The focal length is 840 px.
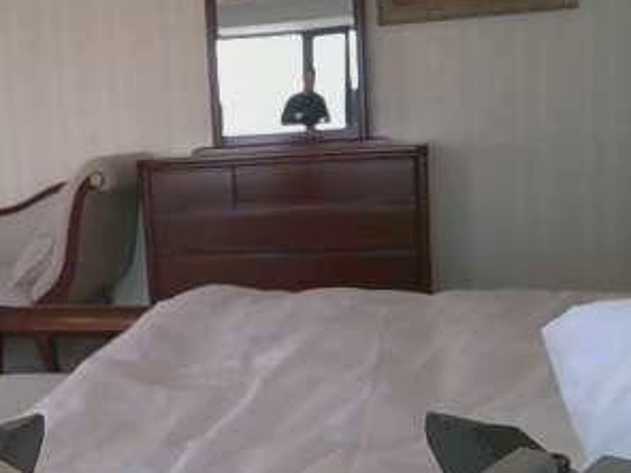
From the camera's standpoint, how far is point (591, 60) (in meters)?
3.597

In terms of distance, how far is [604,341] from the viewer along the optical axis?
2.208 feet

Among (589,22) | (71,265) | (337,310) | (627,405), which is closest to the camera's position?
(627,405)

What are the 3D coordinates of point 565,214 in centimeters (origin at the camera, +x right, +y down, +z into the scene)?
(102.4, -9.3, 368.6)

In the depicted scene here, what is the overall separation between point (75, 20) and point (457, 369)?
305.2cm

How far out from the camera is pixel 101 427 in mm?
1042

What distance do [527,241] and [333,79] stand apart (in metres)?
1.070

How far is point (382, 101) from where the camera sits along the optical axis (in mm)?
3695

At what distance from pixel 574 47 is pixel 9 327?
2.609 meters

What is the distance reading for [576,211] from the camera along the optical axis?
3.681 meters

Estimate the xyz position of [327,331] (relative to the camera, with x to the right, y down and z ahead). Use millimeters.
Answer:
(16, 163, 1462)

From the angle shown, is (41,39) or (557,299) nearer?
(557,299)

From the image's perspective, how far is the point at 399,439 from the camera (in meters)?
1.010

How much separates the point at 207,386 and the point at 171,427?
0.177 metres

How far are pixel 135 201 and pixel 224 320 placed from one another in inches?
79.56

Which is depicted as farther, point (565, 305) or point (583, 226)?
point (583, 226)

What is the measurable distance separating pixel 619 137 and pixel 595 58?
33.4 cm

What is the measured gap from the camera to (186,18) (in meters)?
3.713

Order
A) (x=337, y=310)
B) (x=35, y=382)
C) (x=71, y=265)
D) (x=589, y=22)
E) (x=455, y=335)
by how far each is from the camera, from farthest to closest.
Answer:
(x=589, y=22), (x=71, y=265), (x=35, y=382), (x=337, y=310), (x=455, y=335)

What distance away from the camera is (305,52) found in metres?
3.672

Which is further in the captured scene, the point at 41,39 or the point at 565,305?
the point at 41,39

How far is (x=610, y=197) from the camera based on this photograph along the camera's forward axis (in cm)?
366.0

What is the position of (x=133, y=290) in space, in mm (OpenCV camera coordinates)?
(-836, 248, 3776)
